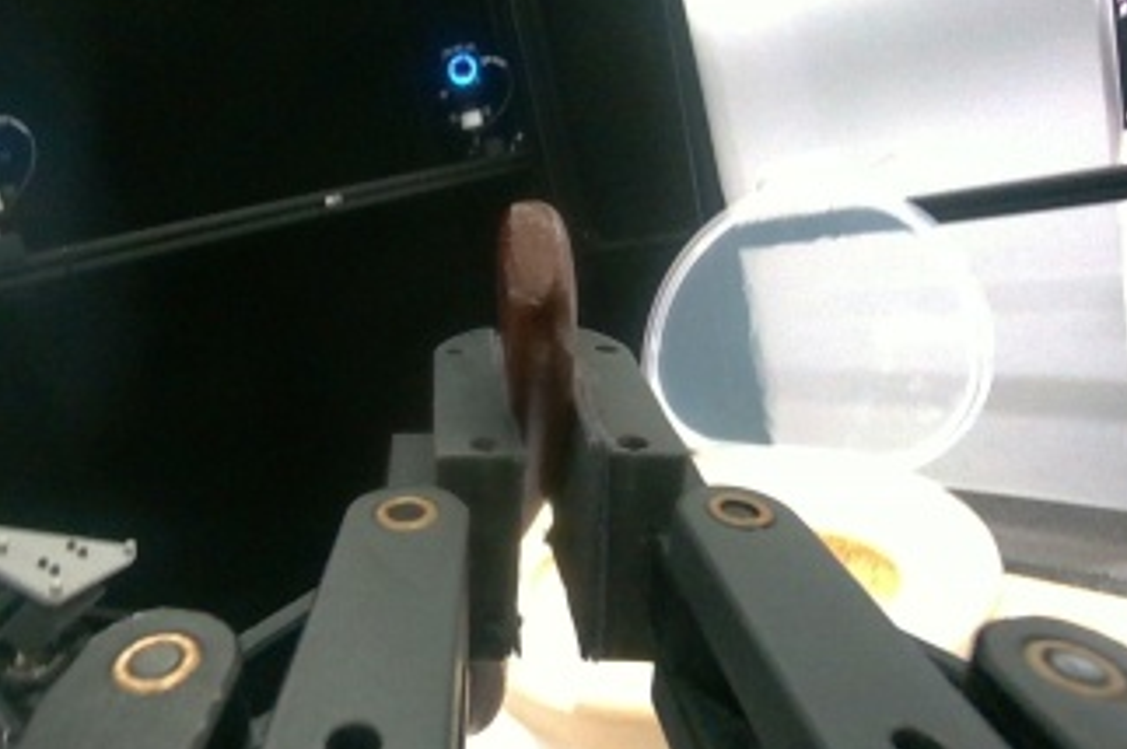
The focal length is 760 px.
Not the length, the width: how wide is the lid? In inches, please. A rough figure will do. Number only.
4
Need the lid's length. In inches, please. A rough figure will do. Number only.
6
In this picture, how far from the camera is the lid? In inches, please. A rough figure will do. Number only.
13
